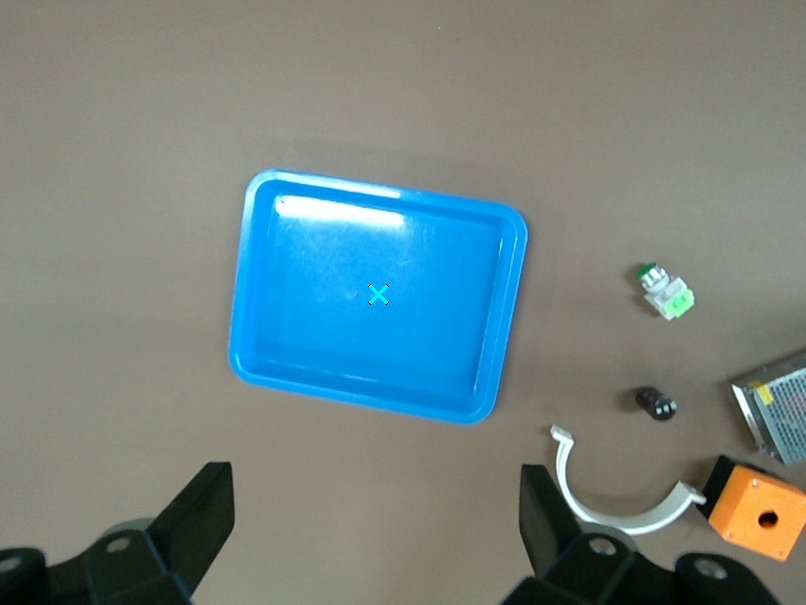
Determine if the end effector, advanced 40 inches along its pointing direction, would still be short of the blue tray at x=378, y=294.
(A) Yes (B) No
B
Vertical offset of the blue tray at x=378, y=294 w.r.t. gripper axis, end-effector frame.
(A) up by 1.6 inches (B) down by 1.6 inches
A
